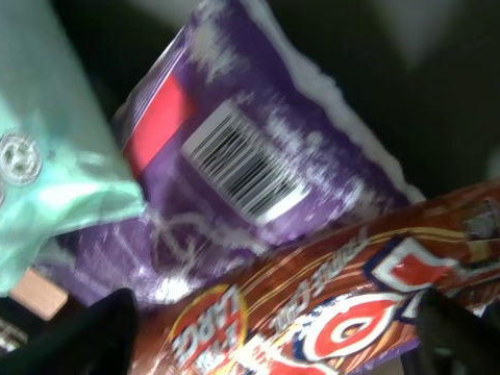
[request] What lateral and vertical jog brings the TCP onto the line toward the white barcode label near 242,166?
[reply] Move 0.9 centimeters to the left and 3.5 centimeters up.
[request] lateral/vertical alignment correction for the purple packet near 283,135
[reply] 0.3 centimeters to the right and 4.4 centimeters up to line up with the purple packet near 283,135.
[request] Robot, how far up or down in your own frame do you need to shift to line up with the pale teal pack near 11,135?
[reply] Jog 4.3 centimeters up.
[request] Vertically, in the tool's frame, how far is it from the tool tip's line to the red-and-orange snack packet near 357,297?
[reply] About 0.1 centimeters up.
